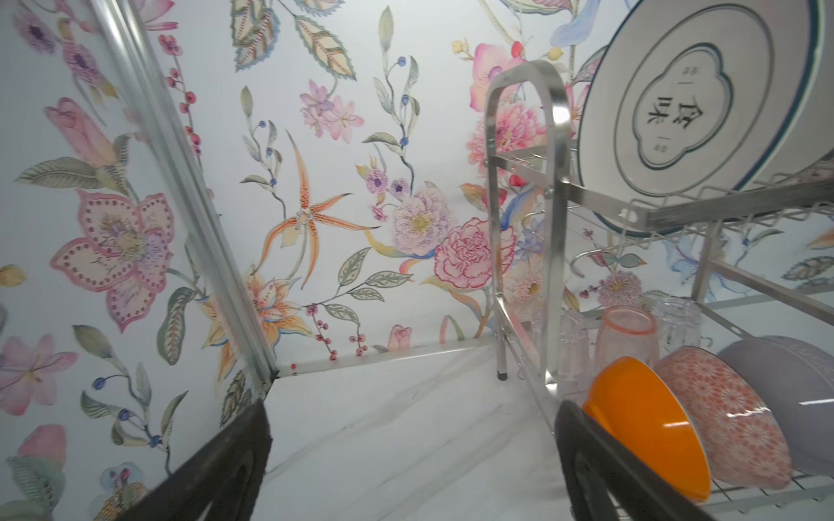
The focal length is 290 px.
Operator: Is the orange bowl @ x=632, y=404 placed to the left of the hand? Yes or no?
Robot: No.
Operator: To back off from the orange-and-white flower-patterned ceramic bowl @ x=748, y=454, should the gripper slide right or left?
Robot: left
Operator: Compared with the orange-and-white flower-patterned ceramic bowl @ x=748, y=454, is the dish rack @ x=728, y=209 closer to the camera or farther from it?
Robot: closer
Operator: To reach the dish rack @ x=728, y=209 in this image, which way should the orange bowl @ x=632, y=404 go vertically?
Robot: up
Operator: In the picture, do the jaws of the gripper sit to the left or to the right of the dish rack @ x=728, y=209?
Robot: left
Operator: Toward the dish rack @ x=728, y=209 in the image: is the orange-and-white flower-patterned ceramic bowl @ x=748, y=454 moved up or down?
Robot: up
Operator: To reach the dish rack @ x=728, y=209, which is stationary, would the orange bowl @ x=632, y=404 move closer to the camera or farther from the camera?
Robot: closer
